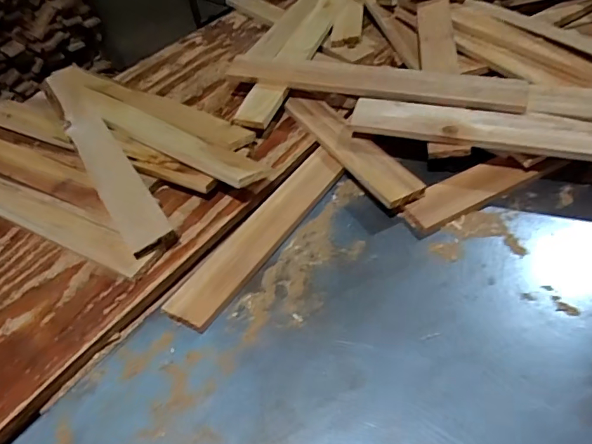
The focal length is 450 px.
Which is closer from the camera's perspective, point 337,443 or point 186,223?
point 337,443

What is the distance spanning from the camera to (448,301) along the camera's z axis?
20.67 inches

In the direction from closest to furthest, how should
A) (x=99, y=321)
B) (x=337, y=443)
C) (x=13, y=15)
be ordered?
(x=337, y=443) < (x=99, y=321) < (x=13, y=15)

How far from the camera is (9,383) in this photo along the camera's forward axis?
49.9cm

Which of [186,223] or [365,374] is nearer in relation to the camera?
[365,374]

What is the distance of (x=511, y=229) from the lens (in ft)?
1.878

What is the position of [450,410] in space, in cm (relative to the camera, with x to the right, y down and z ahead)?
(15.5, 18.7, 45.2)

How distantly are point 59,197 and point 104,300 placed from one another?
0.659ft

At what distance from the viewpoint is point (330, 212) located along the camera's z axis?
627 millimetres

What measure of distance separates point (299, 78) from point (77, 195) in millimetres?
378

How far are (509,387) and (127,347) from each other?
1.366 feet

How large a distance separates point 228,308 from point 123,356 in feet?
0.410

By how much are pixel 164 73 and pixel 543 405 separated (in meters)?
0.841

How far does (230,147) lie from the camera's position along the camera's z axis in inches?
26.42

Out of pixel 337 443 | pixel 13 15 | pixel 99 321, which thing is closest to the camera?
pixel 337 443

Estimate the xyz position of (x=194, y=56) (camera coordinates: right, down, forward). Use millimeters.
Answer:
(-214, -353, 950)

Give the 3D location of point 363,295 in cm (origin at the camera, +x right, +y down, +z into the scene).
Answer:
(8.1, 8.7, 54.2)

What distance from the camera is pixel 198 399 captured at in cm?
48.3

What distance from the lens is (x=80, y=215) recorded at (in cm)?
63.1

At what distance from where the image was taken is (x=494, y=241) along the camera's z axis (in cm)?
56.4

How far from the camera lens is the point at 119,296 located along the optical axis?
555 millimetres

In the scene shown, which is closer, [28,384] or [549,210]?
[28,384]

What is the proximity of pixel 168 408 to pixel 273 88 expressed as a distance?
0.510m
